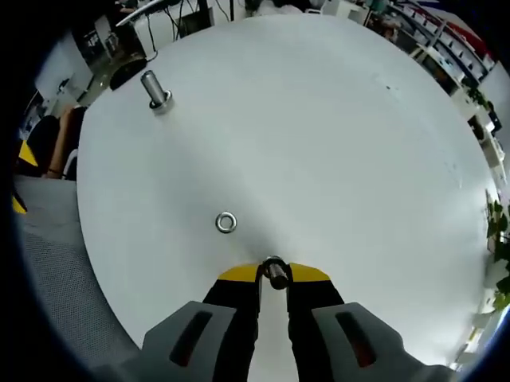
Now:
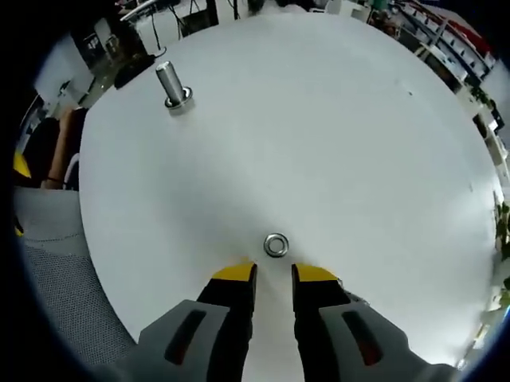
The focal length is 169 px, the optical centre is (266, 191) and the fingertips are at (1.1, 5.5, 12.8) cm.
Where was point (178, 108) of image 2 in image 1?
[161, 109]
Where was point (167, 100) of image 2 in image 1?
[151, 102]
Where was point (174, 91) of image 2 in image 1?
[156, 94]
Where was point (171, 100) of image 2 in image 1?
[154, 102]
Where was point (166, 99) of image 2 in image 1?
[151, 101]
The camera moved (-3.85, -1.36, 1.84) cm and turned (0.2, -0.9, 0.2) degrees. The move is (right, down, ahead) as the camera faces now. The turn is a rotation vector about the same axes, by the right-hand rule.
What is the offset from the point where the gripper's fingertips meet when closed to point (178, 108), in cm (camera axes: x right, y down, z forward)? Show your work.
In image 1: (161, 109)
Lens distortion: too large to triangulate
Estimated depth ~ 15.9 cm
Right of the camera ~ -10.2 cm
Down from the camera ~ -9.6 cm
Offset = (right, down, depth) - fingertips = (-10.2, -9.6, 15.9) - (1.1, 5.5, 12.8) = (-11.3, -15.1, 3.1) cm
Between the fingers? no
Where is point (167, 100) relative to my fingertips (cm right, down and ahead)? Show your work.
In image 1: (151, 102)
Lens distortion: too large to triangulate
Estimated depth ~ 15.5 cm
Right of the camera ~ -11.9 cm
Down from the camera ~ -10.9 cm
Offset = (right, down, depth) - fingertips = (-11.9, -10.9, 15.5) - (1.1, 5.5, 12.8) = (-13.0, -16.4, 2.7) cm
Between the fingers? no
